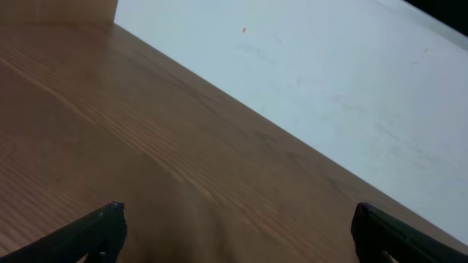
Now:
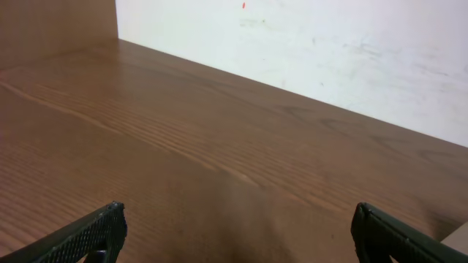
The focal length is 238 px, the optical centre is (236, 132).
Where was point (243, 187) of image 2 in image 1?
[205, 203]
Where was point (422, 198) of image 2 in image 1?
hidden
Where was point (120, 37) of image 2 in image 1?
[115, 22]
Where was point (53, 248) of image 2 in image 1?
on the gripper
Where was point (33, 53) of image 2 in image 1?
[18, 15]
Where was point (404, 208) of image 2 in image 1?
[339, 250]
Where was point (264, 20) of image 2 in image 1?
[259, 49]
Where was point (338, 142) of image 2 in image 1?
[298, 177]
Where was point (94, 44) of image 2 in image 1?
[87, 22]
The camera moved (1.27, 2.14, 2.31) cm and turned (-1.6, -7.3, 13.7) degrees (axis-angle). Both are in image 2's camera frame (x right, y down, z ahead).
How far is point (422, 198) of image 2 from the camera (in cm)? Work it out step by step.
Same point in image 1: hidden, so can't triangulate
Depth ≈ 37.7 cm
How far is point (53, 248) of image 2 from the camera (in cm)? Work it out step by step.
Same point in image 1: it moves with the camera, so can't triangulate
Depth ≈ 6.2 cm
